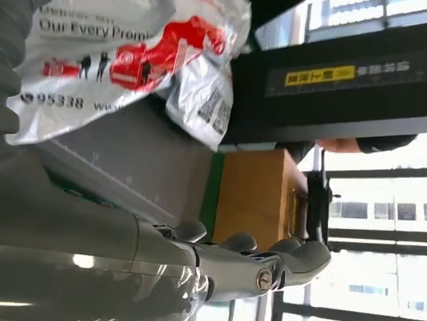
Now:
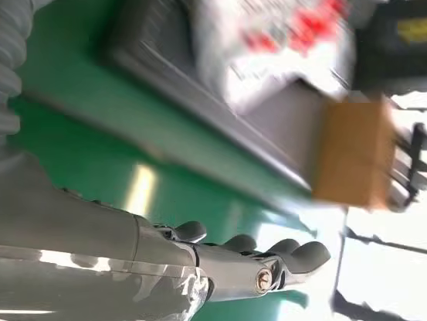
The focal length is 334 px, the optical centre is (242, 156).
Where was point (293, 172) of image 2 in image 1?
hidden
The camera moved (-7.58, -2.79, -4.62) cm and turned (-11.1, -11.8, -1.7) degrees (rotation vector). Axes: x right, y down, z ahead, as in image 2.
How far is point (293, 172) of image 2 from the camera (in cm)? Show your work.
In image 1: hidden, so can't triangulate
Depth: about 42.7 cm
